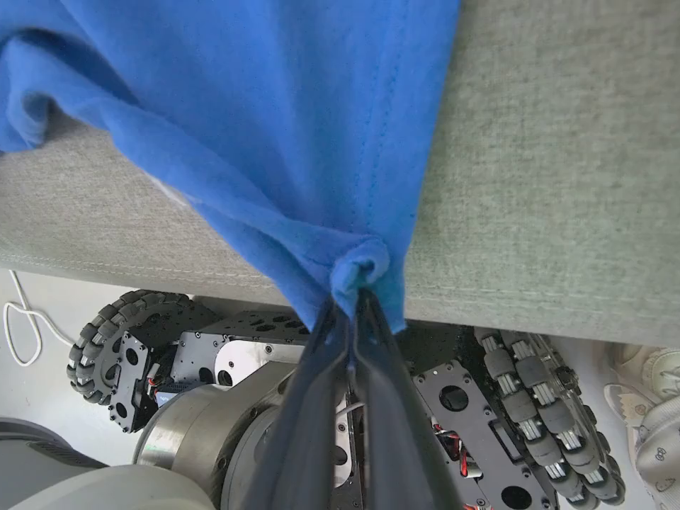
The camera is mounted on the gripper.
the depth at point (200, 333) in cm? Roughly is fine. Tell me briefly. Estimated at 51 cm.
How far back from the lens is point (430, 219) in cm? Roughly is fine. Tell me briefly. 10 cm.
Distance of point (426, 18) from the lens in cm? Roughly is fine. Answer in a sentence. I'd estimate 7 cm.
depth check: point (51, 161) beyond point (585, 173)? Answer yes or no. yes
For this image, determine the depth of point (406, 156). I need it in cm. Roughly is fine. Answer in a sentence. That's 9 cm.
